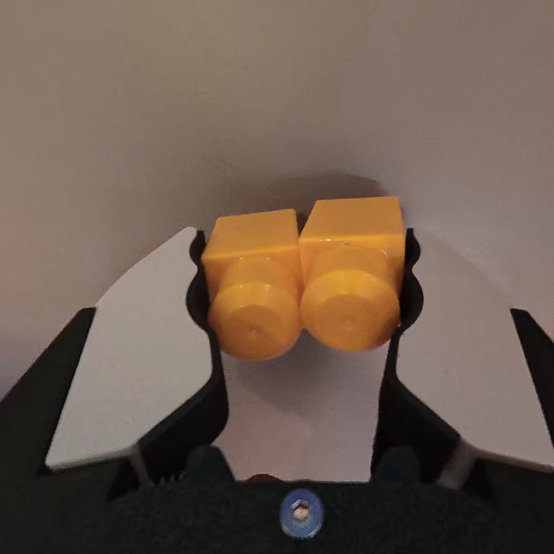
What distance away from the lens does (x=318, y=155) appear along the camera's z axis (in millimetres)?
148

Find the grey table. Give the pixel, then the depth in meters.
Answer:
(296, 5), 0.131 meters

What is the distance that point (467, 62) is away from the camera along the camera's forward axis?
0.129 meters

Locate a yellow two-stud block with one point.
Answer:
[303,272]

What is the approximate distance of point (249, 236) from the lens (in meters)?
0.123

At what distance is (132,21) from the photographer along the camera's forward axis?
0.141 meters

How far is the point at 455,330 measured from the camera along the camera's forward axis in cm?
8.0

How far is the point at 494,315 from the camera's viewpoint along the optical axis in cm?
8.3

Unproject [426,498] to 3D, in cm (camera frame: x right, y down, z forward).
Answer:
(2.1, 3.0, 5.1)

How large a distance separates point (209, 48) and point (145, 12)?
0.026 metres

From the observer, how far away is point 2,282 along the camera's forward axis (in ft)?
0.614

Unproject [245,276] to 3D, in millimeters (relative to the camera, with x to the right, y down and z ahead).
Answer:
(-8, -1, 105)

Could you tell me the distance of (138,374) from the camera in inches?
3.01

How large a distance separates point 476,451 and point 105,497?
5.7cm

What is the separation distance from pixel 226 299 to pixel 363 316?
3.7cm
